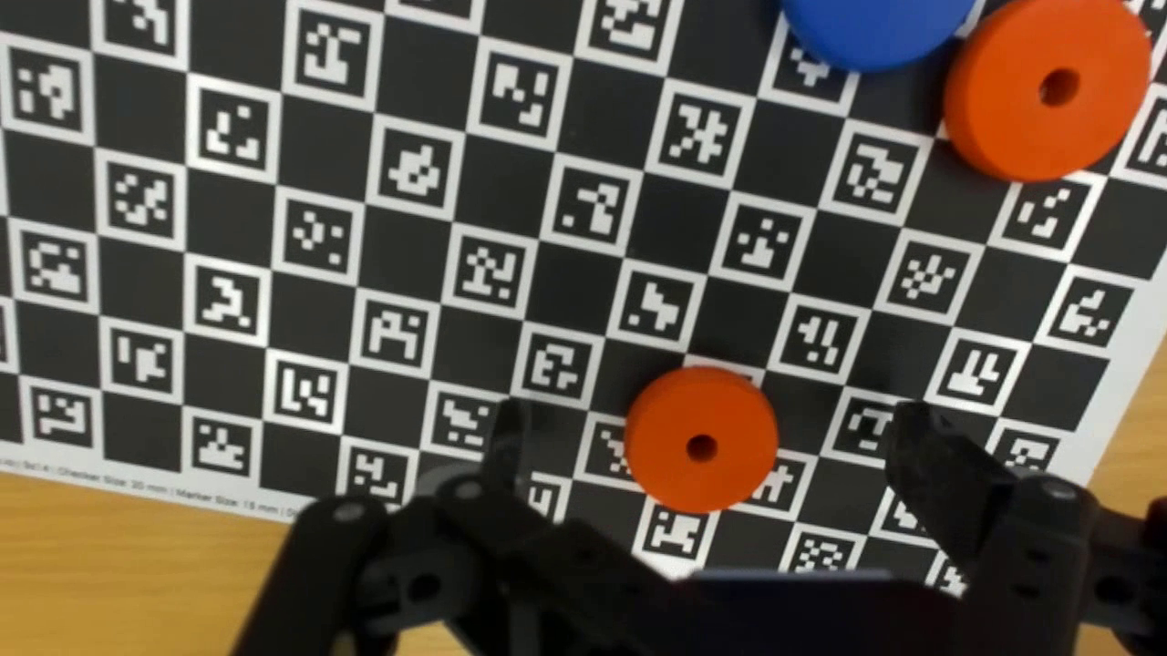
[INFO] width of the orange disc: 36 mm.
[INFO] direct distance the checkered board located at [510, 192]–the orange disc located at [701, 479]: 81 mm.
